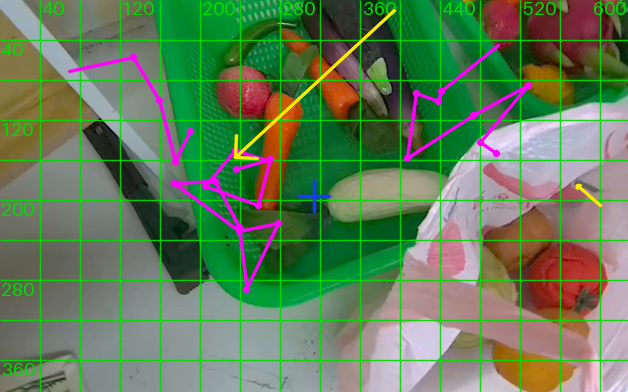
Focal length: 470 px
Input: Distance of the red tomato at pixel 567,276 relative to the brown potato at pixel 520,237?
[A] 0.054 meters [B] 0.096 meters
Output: [A] 0.054 meters
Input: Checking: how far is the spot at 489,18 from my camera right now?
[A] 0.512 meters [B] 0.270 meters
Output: [A] 0.512 meters
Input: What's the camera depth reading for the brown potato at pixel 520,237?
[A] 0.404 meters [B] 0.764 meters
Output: [A] 0.404 meters
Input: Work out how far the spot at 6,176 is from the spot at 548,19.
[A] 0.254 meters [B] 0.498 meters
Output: [B] 0.498 meters
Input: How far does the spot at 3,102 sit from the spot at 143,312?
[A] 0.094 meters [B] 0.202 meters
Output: [B] 0.202 meters
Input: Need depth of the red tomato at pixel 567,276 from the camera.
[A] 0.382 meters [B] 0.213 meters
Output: [A] 0.382 meters
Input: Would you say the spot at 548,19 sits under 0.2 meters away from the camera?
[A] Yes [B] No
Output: [B] No
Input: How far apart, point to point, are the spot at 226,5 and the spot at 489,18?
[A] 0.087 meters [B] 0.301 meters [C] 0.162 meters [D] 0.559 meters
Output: [B] 0.301 meters
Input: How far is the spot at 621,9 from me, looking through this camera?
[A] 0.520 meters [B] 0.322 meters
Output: [A] 0.520 meters
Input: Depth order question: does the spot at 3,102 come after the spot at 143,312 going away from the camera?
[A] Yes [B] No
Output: [B] No
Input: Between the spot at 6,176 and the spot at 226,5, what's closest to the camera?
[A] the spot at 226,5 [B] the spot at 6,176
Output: [B] the spot at 6,176
